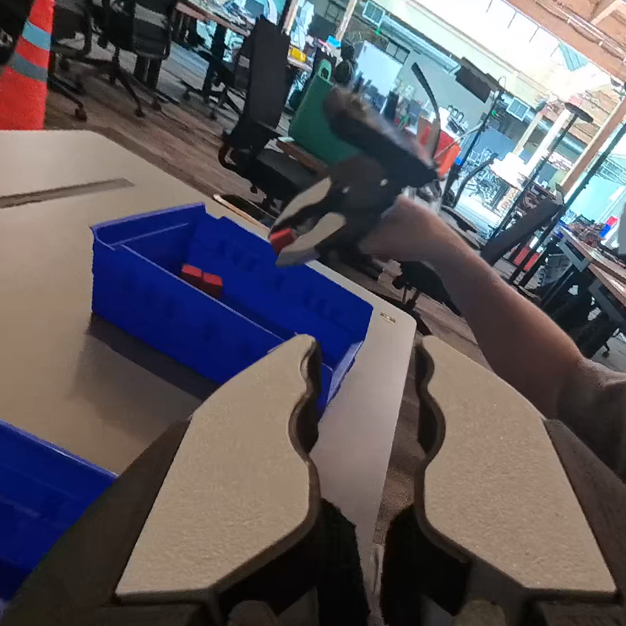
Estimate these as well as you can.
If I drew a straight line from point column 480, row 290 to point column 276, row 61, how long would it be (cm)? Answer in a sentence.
Between point column 480, row 290 and point column 276, row 61, the distance is 244.9 cm.

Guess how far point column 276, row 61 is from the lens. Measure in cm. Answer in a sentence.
The distance from the camera to point column 276, row 61 comes out to 257.6 cm.

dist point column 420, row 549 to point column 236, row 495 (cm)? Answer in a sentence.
Between point column 420, row 549 and point column 236, row 495, the distance is 3.2 cm.

